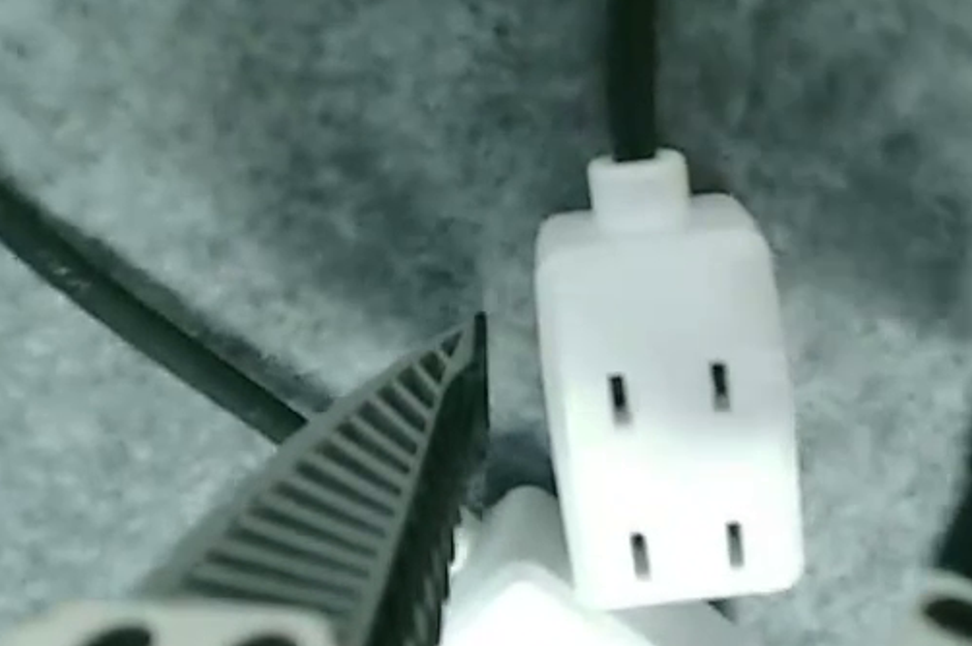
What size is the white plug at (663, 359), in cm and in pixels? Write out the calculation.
Actual span: about 5.7 cm
Edge pixels: (639, 164), (693, 598)
Span in pixels = sqrt((693 - 639)^2 + (598 - 164)^2) = 437 px
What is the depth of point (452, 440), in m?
0.104
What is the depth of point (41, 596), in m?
0.140
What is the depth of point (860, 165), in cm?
11.5
